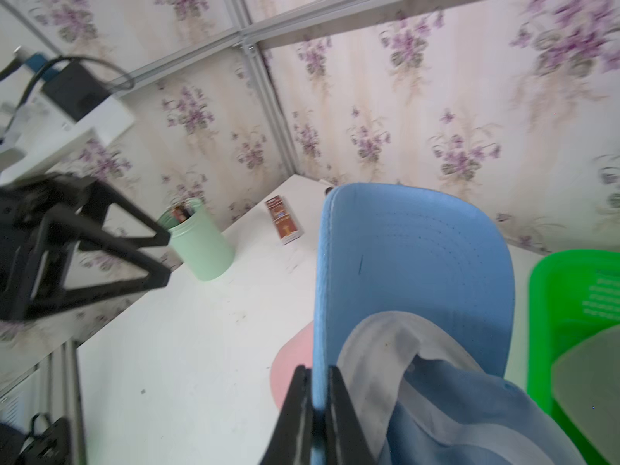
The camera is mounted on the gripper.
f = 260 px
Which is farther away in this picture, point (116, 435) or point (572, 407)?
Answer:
Point (116, 435).
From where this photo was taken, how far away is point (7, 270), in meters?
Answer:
0.154 m.
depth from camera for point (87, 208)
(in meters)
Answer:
0.246 m.
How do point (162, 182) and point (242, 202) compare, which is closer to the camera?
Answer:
Point (162, 182).
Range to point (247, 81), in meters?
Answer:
0.731 m.
